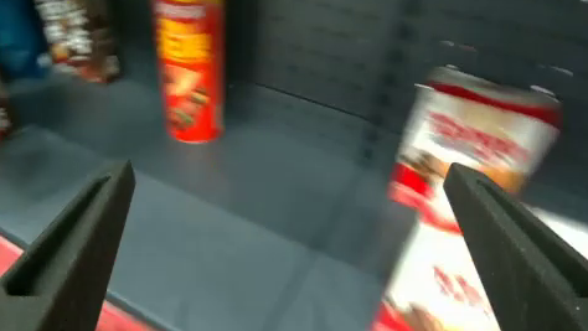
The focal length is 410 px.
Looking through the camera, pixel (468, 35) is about 0.37 m away.
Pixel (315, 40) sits 0.43 m from the camera.
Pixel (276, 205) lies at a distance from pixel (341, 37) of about 0.18 m.
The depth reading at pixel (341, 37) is 0.42 m.
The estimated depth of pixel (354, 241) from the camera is 0.39 m.
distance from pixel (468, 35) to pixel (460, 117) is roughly 0.07 m
